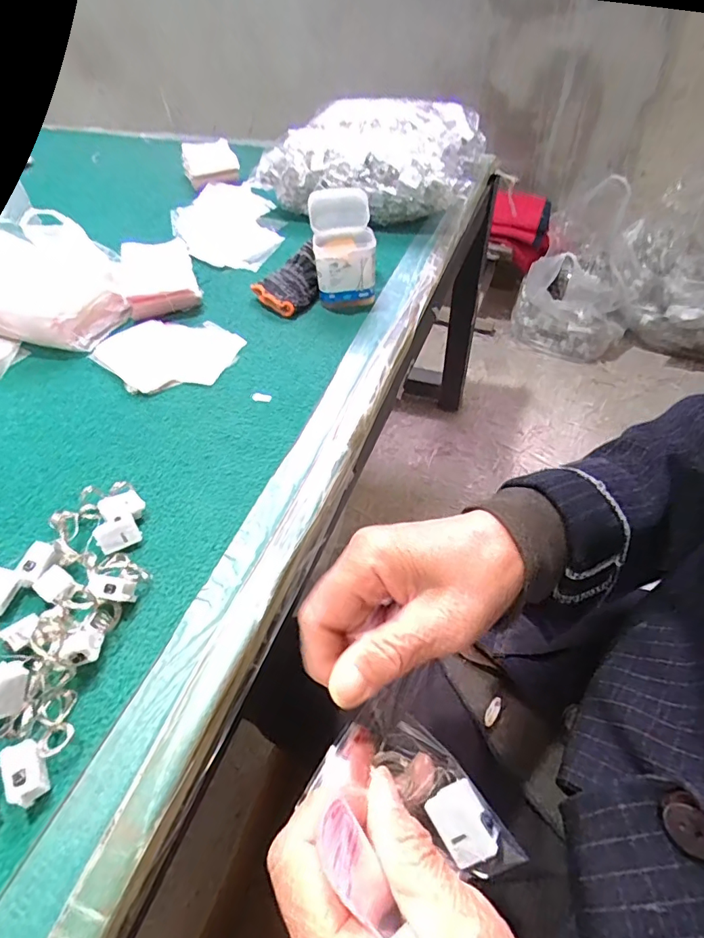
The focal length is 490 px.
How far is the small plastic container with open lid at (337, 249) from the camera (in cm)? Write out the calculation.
Endpoints: (337, 188), (352, 310)
Actual size: about 13.4 cm
Apparent size = sqrt((352 - 337)^2 + (310 - 188)^2) = 123 px
Depth = focal length * actual size / apparent size = 490 * 13.4 / 123 = 53.4 cm
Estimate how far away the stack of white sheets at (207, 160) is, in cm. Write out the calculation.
Endpoints: (183, 167), (236, 156)
Actual size: about 8.9 cm
Apparent size = sqrt((236 - 183)^2 + (167 - 156)^2) = 54 px
Depth = focal length * actual size / apparent size = 490 * 8.9 / 54 = 80.8 cm
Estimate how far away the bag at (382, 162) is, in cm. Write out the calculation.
Endpoints: (260, 159), (477, 169)
Actual size: about 31.1 cm
Apparent size = sqrt((477 - 260)^2 + (169 - 159)^2) = 217 px
Depth = focal length * actual size / apparent size = 490 * 31.1 / 217 = 70.2 cm
